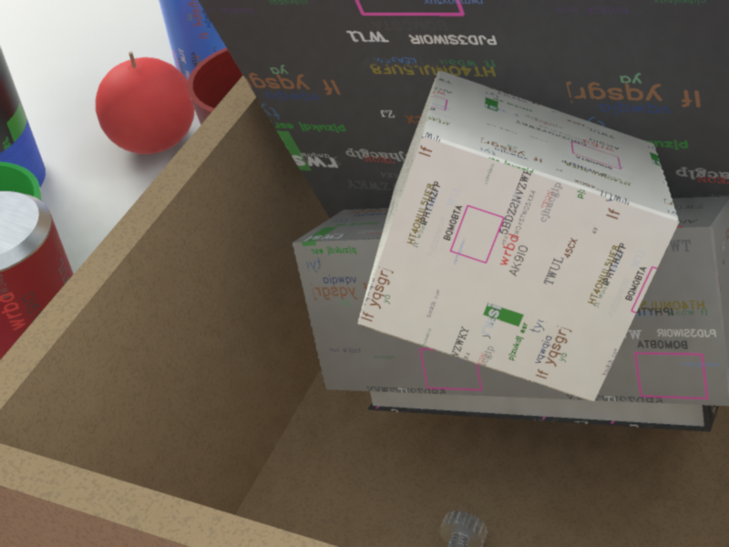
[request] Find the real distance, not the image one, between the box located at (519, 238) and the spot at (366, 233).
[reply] I'd say 11.7 cm.
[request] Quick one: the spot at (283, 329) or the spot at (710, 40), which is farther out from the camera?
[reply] The spot at (283, 329), by depth.
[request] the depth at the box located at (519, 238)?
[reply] Maybe 32.8 cm.
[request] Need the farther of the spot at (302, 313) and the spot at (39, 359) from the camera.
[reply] The spot at (302, 313) is farther.
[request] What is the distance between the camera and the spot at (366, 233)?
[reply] Maybe 43.6 cm.
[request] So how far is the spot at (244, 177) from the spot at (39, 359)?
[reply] roughly 13.1 cm
